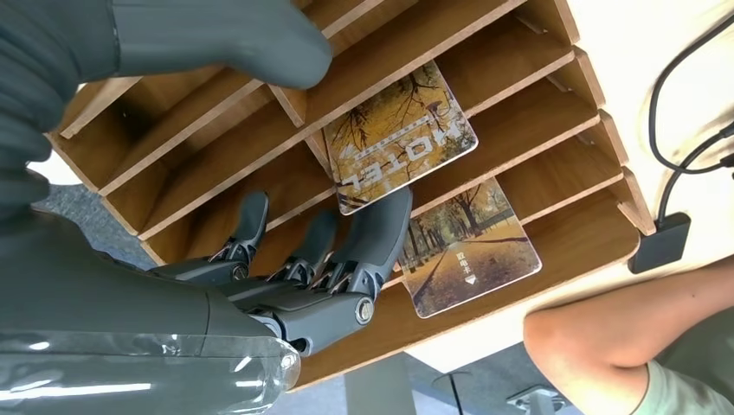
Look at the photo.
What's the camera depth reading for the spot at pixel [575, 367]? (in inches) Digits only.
13.9

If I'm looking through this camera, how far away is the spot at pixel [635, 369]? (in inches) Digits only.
13.7

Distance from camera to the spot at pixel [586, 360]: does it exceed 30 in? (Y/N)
N

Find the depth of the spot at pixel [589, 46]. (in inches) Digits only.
8.0

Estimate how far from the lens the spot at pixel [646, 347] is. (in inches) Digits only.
13.7

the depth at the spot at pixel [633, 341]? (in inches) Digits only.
13.6

